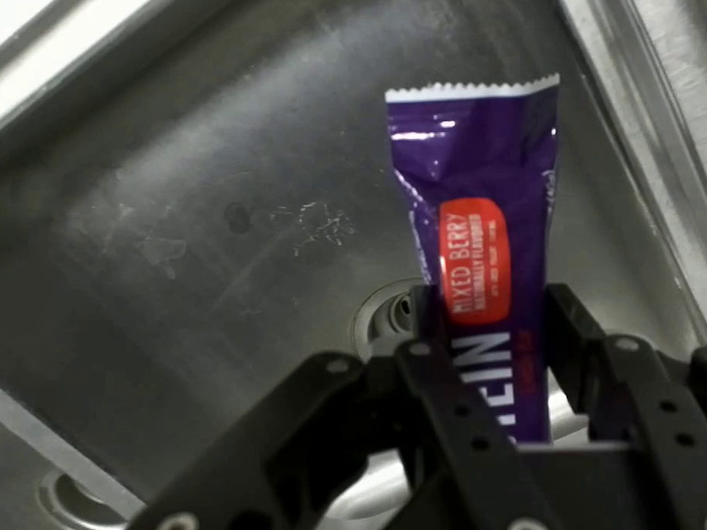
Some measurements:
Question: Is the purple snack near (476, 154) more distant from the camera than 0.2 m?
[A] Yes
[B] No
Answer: B

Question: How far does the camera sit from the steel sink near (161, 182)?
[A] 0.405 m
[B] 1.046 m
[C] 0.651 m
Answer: A

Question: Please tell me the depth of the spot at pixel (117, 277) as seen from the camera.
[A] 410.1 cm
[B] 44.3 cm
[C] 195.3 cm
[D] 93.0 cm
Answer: B

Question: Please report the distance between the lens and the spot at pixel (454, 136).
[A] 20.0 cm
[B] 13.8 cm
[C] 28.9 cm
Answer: B

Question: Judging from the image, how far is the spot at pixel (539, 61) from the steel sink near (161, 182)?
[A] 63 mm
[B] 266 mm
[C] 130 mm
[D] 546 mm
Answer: B

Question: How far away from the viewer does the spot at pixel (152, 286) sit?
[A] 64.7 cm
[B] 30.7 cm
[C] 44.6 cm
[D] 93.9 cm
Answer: C

